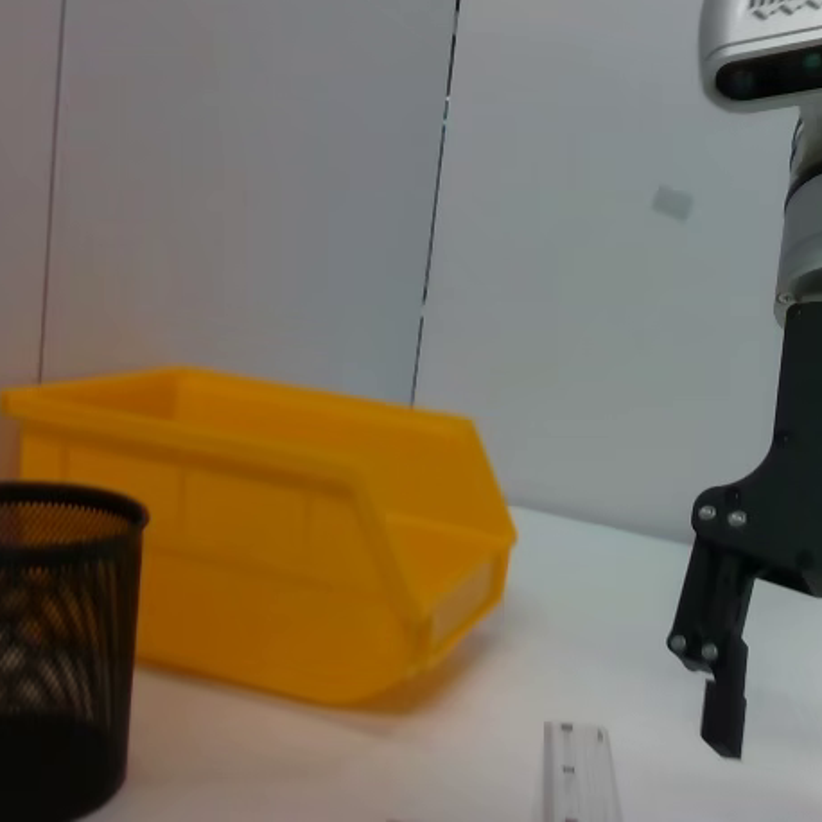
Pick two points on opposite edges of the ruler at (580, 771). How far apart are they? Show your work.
Real size ≈ 3.1 cm
Edge pixels: (542, 771), (614, 771)
Size in pixels = 614 − 542 = 72 px
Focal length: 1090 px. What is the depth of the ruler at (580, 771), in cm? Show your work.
Distance = focal length × real size / size in pixels = 1090 × 3.1 / 72 = 46.9 cm
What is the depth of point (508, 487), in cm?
91.7
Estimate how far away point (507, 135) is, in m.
0.878
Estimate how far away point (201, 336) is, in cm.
66.6
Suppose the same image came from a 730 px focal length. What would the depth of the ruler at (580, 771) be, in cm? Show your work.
Distance = focal length × real size / size in pixels = 730 × 3.1 / 72 = 31.4 cm
